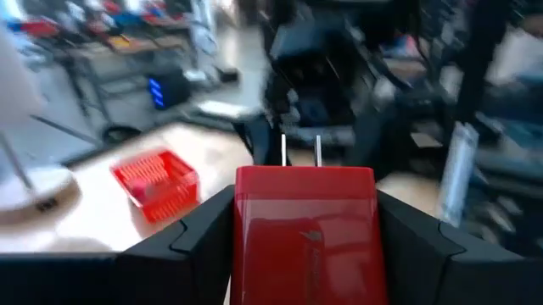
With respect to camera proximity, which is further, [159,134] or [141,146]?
[159,134]

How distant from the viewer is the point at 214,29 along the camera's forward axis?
406.0 cm

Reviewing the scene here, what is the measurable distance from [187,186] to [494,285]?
437 mm

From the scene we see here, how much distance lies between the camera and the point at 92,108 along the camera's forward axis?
3.299 meters

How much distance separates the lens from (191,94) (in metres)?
3.710

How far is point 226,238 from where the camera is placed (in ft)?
0.276

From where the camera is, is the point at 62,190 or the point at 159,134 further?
the point at 159,134

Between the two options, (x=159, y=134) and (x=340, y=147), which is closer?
(x=340, y=147)

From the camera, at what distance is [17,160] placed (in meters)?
0.485

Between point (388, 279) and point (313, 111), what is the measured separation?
16.8 centimetres

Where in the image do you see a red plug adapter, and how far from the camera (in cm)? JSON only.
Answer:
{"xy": [305, 229], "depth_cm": 8.0}

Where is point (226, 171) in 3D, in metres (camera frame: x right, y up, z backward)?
(-0.100, -0.036, -0.578)

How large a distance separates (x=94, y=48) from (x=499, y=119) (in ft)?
12.183

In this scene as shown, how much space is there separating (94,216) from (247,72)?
14.066 ft

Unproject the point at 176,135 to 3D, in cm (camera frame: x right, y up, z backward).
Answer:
(-26.9, 5.1, -75.7)

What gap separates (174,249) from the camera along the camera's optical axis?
0.060m

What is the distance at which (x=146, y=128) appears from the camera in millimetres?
771

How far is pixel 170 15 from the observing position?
363.3 cm
